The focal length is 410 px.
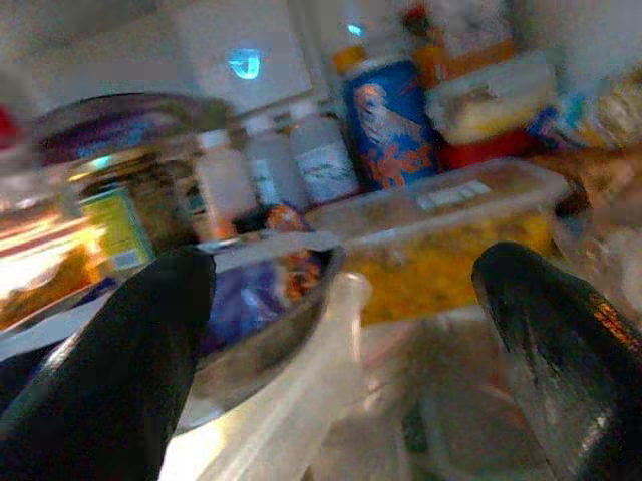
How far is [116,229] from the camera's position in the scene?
251 millimetres

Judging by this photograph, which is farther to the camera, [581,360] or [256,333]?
[256,333]

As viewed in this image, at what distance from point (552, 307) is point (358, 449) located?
269 mm

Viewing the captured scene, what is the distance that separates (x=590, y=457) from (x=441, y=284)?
0.186 m

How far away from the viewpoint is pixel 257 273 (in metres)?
0.184

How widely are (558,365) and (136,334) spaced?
0.069 meters

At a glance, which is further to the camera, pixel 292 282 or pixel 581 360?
pixel 292 282

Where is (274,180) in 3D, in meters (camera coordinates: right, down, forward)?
(-0.041, -0.048, 0.358)

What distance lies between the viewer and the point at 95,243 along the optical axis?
0.255 meters

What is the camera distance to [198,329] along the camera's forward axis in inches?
3.50

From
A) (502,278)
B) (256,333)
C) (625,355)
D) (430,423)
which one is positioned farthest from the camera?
(430,423)

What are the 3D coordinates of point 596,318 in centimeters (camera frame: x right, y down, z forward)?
(4.3, 1.3, 6.5)

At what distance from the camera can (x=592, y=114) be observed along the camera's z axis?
9.78 inches

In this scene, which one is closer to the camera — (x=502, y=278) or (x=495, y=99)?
(x=502, y=278)

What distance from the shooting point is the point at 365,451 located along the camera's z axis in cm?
29.4

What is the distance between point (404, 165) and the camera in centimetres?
34.7

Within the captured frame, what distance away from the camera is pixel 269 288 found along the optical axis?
176mm

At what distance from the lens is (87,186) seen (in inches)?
9.75

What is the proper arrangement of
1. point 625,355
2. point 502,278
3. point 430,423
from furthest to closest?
point 430,423, point 502,278, point 625,355

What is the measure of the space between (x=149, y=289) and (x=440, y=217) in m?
0.190

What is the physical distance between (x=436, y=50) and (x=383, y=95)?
0.055 meters

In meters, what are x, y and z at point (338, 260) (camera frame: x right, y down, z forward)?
(0.008, 0.011, 0.192)

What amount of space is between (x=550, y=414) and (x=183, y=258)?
76mm
